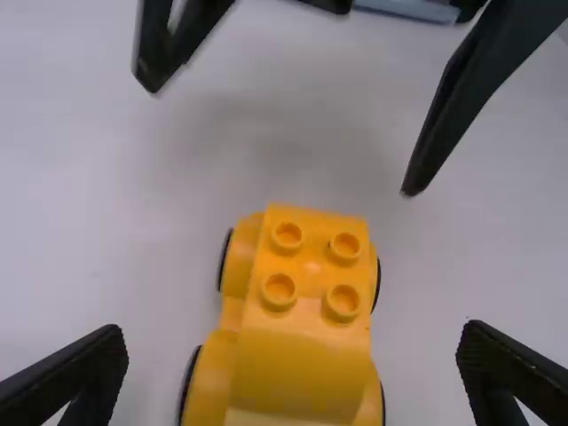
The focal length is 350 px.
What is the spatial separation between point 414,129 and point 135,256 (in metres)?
0.18

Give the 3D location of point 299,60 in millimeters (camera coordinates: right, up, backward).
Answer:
(6, 116, -258)

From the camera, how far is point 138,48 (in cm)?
10.8

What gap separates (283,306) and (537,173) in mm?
214

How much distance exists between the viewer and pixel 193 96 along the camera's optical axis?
8.37 inches

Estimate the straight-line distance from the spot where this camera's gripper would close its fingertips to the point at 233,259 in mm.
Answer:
34

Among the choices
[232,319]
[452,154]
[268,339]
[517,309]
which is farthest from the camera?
[452,154]

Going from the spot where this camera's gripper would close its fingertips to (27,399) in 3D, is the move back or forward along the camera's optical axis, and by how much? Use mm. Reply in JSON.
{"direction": "back", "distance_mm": 34}

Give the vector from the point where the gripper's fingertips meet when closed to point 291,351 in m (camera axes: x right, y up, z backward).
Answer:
(-0.001, 0.003, 0.014)

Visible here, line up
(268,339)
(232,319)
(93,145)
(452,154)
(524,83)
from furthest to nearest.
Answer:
(524,83) → (452,154) → (93,145) → (232,319) → (268,339)

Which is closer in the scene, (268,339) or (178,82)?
(268,339)

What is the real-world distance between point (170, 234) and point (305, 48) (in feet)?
0.64

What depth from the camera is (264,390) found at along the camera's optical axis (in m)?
0.08

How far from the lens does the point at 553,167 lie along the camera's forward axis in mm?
225

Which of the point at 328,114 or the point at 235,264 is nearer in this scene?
the point at 235,264

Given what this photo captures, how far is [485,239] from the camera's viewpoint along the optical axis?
17.7cm

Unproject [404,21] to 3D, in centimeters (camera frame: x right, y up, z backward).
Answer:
(11.0, 19.0, -33.4)

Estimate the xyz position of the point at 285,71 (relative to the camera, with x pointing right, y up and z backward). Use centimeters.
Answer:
(-0.5, 10.3, -24.6)

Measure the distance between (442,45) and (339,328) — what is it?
0.32 metres

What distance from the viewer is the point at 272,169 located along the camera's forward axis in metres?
0.18

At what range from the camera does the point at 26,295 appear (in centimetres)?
12.6

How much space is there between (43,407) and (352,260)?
74 millimetres

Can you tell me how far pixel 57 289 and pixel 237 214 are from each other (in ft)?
0.25

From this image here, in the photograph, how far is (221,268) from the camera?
0.14 metres

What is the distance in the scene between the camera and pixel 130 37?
0.24m

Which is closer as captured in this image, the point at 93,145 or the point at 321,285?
the point at 321,285

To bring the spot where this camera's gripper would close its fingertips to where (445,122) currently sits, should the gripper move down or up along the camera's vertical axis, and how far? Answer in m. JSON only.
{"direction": "up", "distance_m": 0.060}
